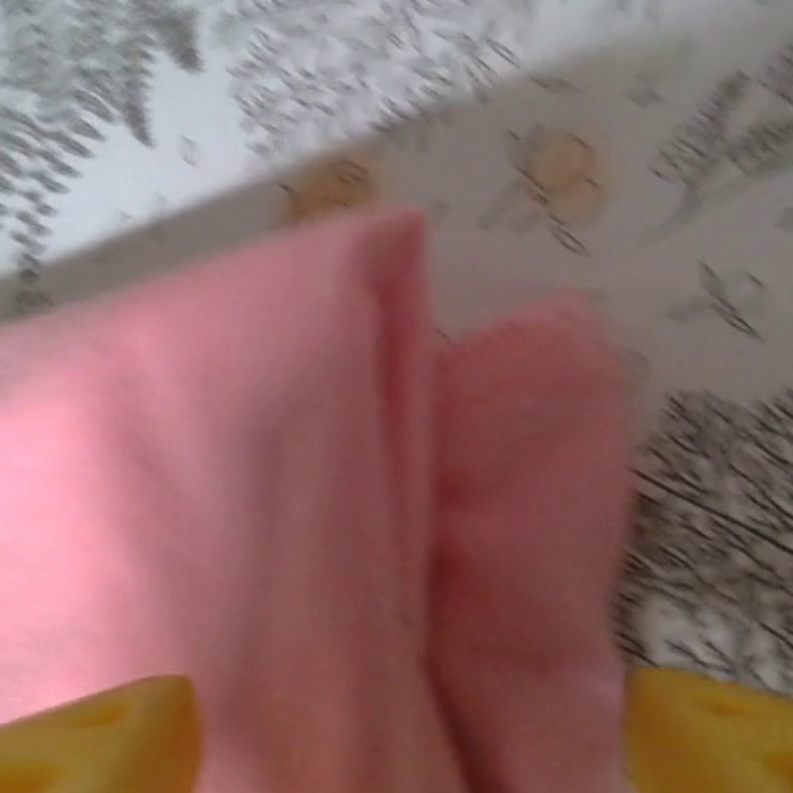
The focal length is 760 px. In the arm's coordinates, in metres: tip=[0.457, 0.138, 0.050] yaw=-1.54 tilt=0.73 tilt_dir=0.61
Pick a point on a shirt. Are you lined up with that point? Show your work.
Shirt: pixel (166, 517)
Spot straight below the gripper: (491, 670)
Offset right in the picture ≈ -0.040 m
Offset up in the picture ≈ 0.025 m
Picture right, in the arm's axes = (cos(yaw), sin(yaw)) = (cos(-1.54), sin(-1.54)) = (0.031, -1.000)
Picture up, in the arm's axes = (-sin(yaw), cos(yaw)) = (1.000, 0.031)
Move = offset right × picture right + offset up × picture up = -0.040 × (0.031, -1.000) + 0.025 × (1.000, 0.031) = (0.024, 0.041) m
New position = tip + move = (0.457, 0.138) + (0.024, 0.041) = (0.481, 0.179) m
Length of the move = √(0.024² + 0.041²) = 0.048 m
Lined up (within 0.02 m)? 0.048 ≥ 0.02, so no
